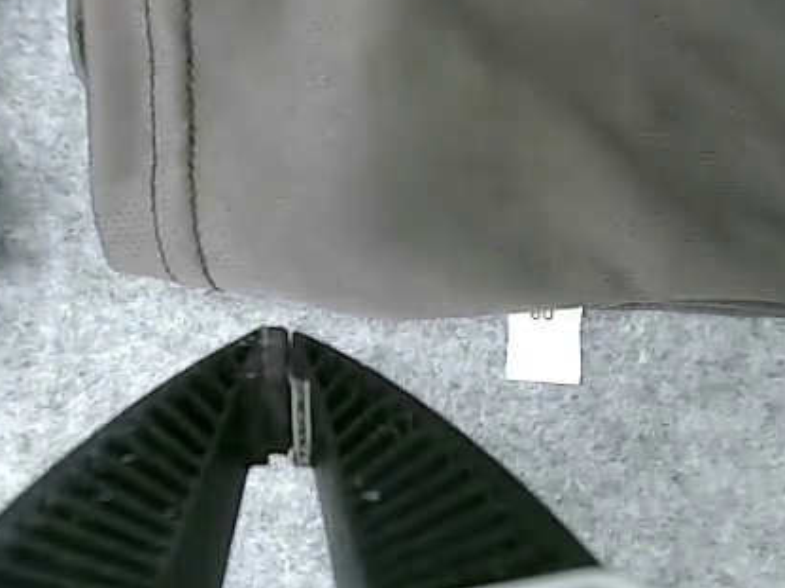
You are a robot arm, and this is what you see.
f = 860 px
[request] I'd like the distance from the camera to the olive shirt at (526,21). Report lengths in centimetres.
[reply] 16.1 centimetres
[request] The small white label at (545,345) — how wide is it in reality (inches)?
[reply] 0.6 inches
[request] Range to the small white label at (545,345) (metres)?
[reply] 0.182 metres
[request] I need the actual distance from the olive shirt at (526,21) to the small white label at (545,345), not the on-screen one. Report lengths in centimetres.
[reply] 6.8 centimetres
